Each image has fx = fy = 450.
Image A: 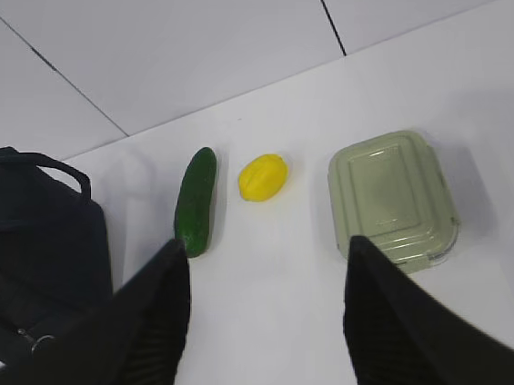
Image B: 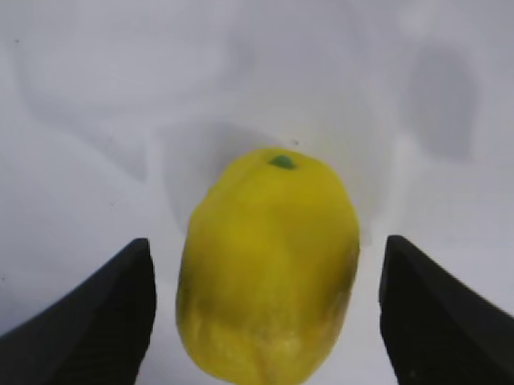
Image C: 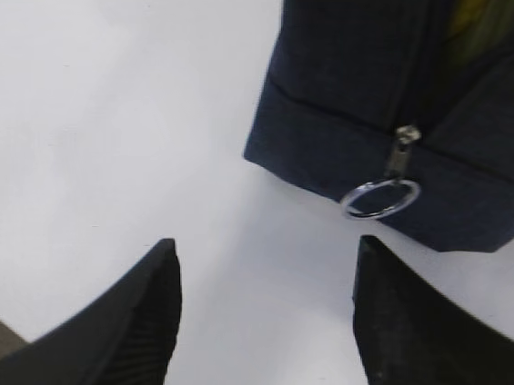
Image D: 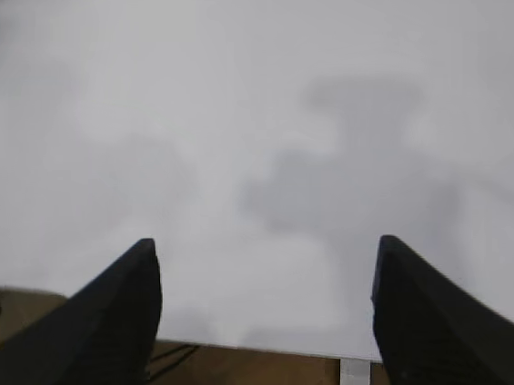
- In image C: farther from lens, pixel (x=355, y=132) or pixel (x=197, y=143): pixel (x=197, y=143)
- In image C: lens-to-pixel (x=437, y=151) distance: 14.1 cm
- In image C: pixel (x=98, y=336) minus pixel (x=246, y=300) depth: -15.0 cm
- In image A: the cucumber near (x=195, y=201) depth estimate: 55.1 cm
